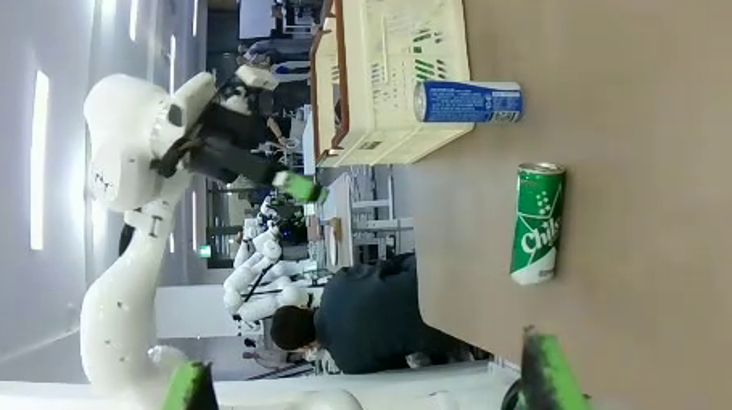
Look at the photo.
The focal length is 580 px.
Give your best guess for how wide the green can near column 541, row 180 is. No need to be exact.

about 5cm

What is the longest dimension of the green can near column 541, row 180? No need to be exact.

about 14cm

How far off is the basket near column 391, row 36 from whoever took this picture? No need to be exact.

about 85cm

